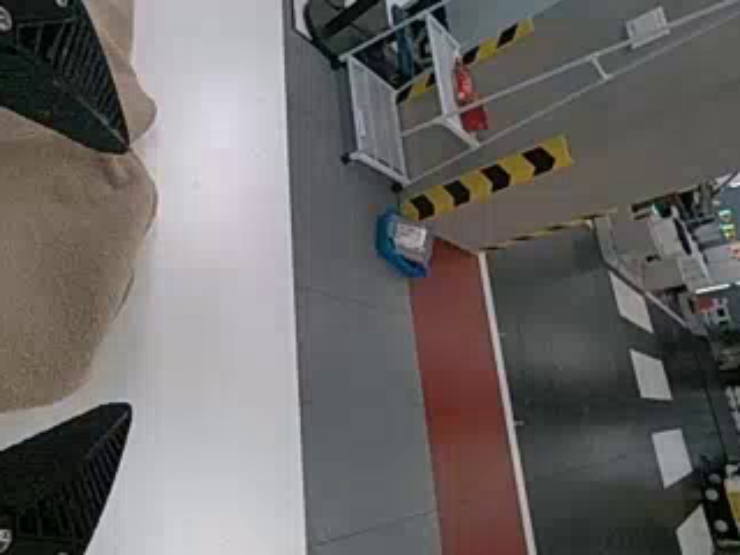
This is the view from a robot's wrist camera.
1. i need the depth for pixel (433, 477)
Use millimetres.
Approximately 2123 millimetres.
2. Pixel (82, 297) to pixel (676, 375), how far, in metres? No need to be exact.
Approximately 9.54 metres.
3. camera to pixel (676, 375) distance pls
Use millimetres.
Approximately 8295 millimetres.
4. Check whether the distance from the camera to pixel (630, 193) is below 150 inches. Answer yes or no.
Yes.
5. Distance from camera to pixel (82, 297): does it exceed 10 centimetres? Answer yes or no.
Yes.
